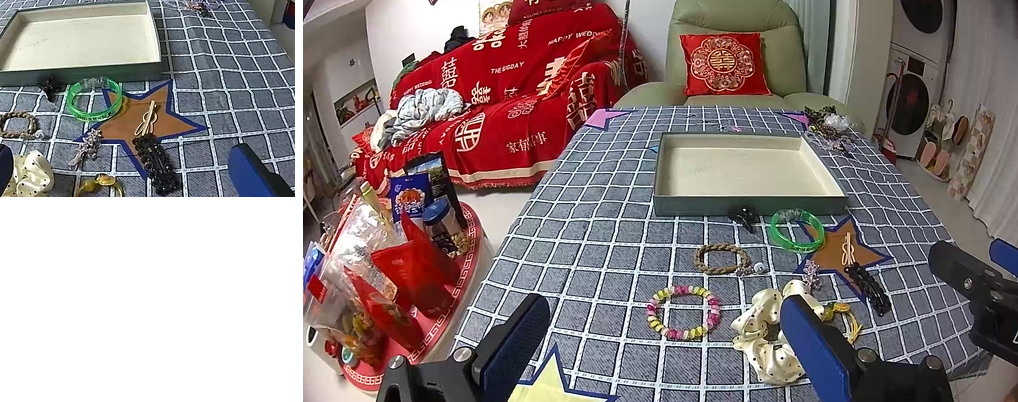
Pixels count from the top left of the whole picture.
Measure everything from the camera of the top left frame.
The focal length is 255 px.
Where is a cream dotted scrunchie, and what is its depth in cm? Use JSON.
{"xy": [27, 195], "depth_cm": 21.4}
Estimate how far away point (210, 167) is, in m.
0.266
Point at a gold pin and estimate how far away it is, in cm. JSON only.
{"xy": [147, 118], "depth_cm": 32.6}
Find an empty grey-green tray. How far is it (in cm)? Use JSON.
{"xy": [68, 77], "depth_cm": 37.4}
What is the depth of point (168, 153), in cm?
28.6
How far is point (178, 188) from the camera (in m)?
0.251
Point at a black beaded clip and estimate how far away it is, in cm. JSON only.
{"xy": [157, 164], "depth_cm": 27.2}
